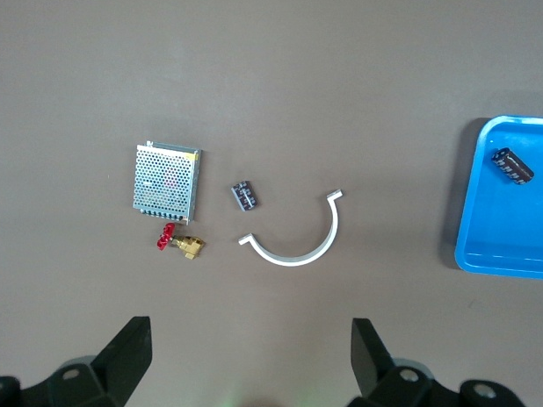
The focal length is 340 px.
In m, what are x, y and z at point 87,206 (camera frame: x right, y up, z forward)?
(-0.343, -0.006, 0.631)

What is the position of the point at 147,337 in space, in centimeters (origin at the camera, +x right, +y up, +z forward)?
(-5.4, -5.9, 14.7)

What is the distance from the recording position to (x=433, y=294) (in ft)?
2.045

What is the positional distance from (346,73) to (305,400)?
631 millimetres

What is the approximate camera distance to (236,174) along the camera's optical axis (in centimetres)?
60.2

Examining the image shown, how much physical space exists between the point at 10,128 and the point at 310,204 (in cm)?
55.5

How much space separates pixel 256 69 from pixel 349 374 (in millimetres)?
599

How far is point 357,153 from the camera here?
22.91 inches

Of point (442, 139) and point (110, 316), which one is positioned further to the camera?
point (110, 316)

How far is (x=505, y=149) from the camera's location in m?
0.543

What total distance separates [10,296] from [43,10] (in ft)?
1.777

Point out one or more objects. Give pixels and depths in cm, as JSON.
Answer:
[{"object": "tray", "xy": [480, 248], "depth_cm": 59.8}, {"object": "capacitor", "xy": [513, 165], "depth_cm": 53.9}]

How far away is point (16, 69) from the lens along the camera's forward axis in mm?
590

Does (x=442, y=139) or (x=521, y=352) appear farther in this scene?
(x=521, y=352)

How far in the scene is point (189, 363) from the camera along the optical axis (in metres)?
0.684

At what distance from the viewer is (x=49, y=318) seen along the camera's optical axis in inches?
26.86

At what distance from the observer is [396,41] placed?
21.41 inches
